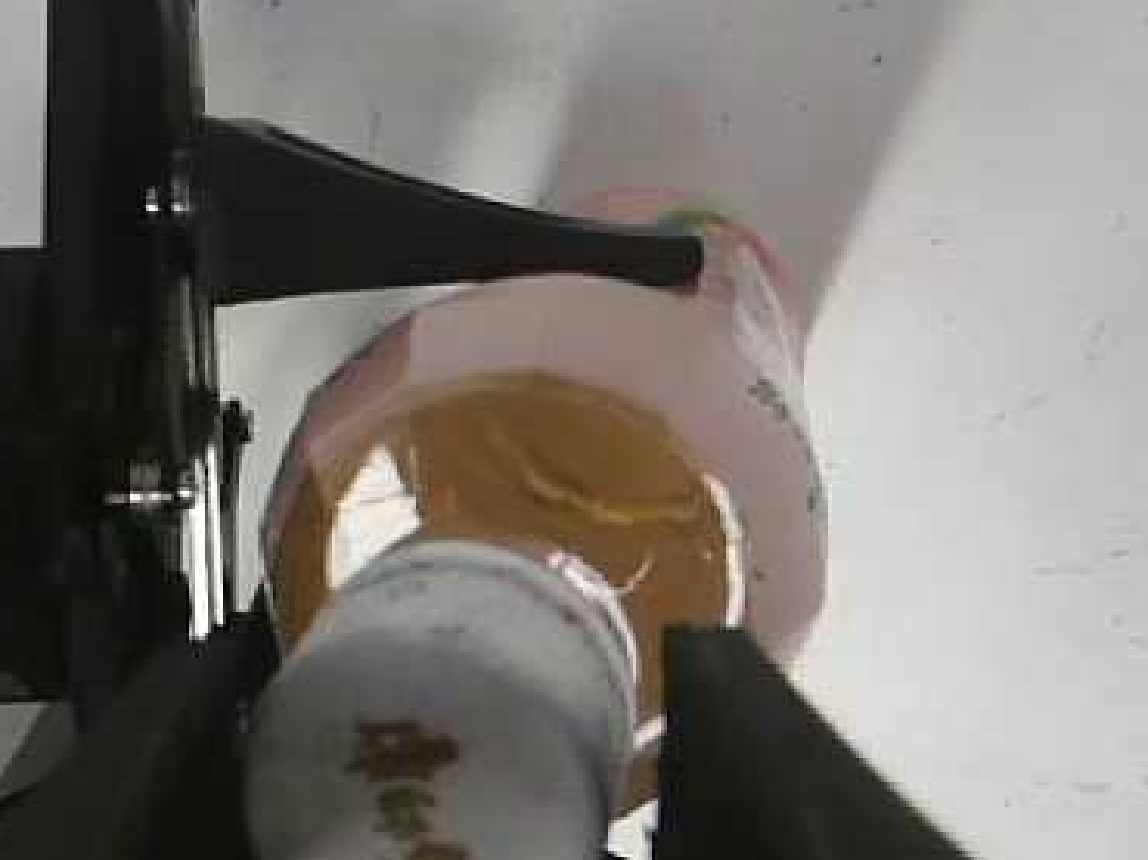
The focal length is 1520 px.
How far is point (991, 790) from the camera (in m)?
0.332
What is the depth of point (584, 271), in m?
0.210
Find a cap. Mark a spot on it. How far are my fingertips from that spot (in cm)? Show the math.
Where the fingertips would meet: at (452, 746), depth ≈ 12.1 cm
Cap: at (432, 780), depth ≈ 11.2 cm
Ahead = object depth - fingertip depth = 11.2 - 12.1 = -0.9 cm
Right of the fingertips ≈ -0.1 cm
Down from the fingertips ≈ 0.1 cm
Distance = sqrt(ahead^2 + right^2 + down^2) = sqrt((-0.9)^2 + (-0.1)^2 + 0.1^2) = 0.9 cm
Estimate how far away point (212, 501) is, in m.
0.228
